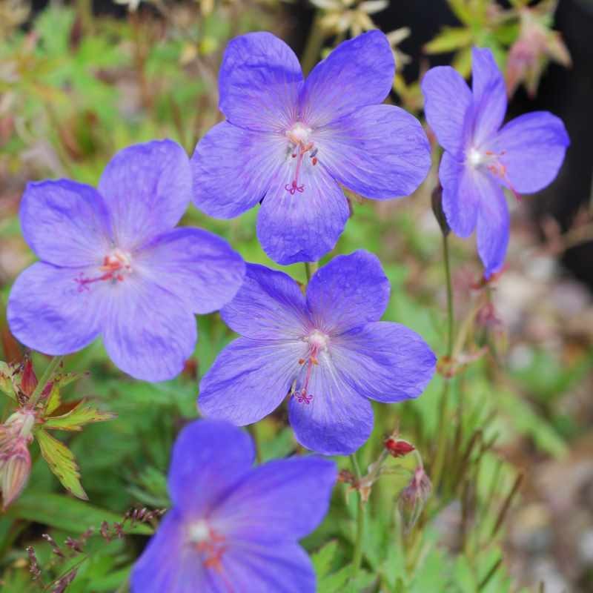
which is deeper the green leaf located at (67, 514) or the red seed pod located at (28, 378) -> The green leaf lies farther out.
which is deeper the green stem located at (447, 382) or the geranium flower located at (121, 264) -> The green stem lies farther out.
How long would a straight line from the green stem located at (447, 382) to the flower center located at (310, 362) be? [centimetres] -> Around 5.8 cm.
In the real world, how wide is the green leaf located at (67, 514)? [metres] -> roughly 0.008 m
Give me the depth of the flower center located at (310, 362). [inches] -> Somewhere near 9.8 in.
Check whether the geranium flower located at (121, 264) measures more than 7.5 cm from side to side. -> no
